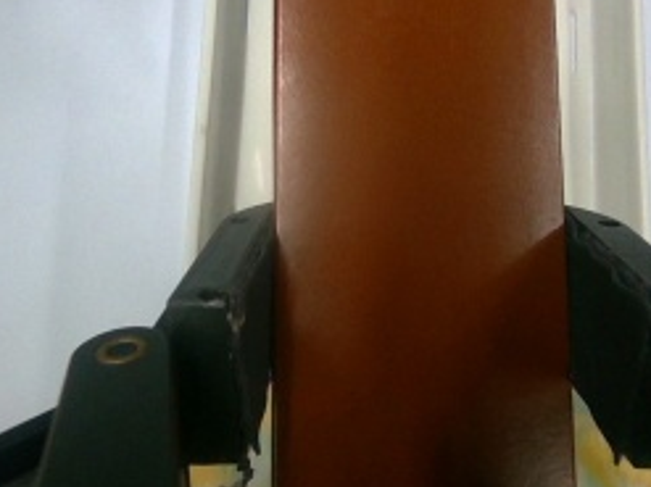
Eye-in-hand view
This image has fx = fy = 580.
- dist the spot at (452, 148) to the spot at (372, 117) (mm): 12
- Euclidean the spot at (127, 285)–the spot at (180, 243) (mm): 29
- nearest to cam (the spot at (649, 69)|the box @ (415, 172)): box @ (415, 172)
